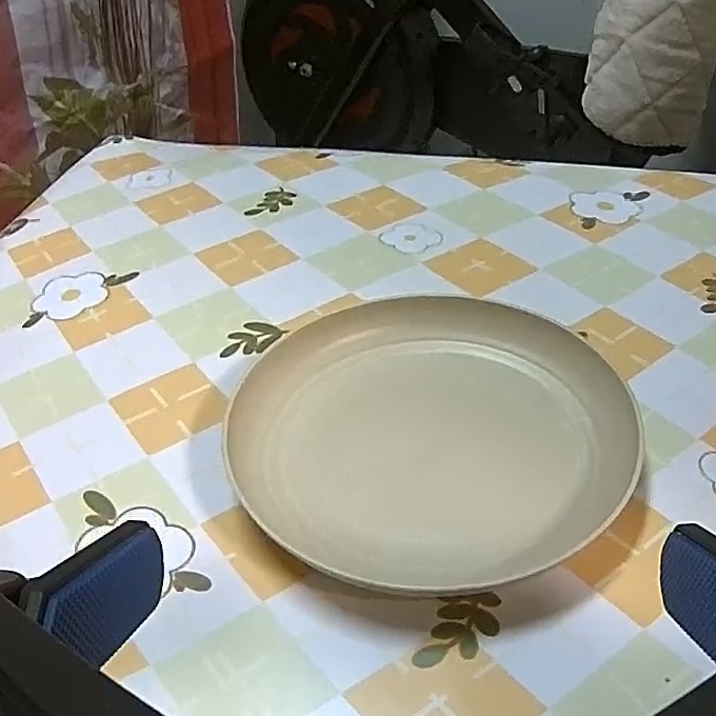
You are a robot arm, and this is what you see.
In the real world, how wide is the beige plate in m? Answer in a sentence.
It measures about 0.194 m.
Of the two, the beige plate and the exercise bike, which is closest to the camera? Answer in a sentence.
I'd say the beige plate.
